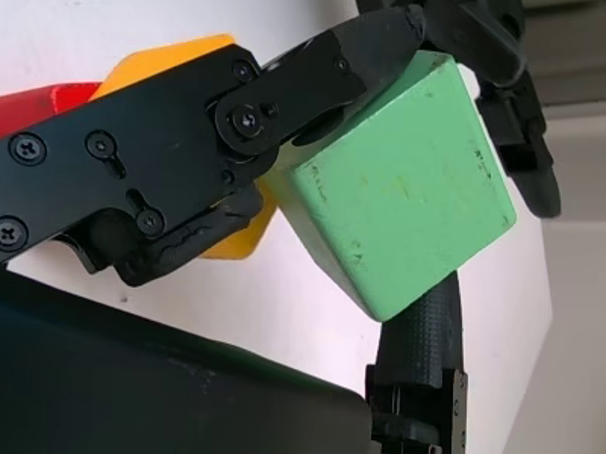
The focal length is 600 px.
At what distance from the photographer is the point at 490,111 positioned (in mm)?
319

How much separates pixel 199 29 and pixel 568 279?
114.6cm

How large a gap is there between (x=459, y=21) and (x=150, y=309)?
19.3cm

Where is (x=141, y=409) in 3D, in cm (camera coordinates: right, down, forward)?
(-1.7, 2.0, 6.4)

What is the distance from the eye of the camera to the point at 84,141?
77mm

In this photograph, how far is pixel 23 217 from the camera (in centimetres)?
7.2

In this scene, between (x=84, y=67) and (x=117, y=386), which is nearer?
(x=117, y=386)

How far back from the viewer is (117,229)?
0.084 m

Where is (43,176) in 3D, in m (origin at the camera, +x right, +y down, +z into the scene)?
(-0.032, -0.006, 0.074)

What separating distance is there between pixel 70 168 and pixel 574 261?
134.9cm

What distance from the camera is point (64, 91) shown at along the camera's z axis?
0.185m

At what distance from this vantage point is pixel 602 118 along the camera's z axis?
1972 millimetres

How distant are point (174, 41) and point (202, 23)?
2.2 centimetres

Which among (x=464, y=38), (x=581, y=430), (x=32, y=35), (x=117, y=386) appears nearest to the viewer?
(x=117, y=386)

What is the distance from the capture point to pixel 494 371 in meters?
0.715

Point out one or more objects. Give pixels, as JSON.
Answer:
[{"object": "green block", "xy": [396, 191]}, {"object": "yellow block", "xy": [176, 56]}]

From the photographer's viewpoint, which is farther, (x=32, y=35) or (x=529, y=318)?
(x=529, y=318)

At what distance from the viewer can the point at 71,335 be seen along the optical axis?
5.9 centimetres
